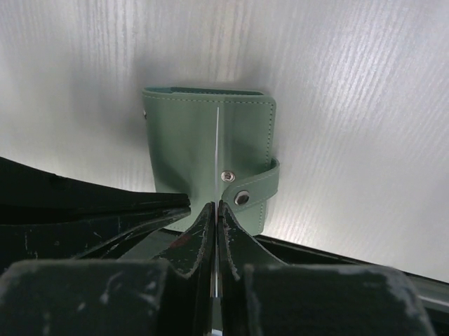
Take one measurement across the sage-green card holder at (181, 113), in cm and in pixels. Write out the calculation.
Real size ≈ 8.3 cm
Opposite edges: (151, 161), (277, 161)
Size in the image = 277 - 151 = 126 px
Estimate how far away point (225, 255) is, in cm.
7.9
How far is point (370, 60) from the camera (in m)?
0.140
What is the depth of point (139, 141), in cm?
19.2
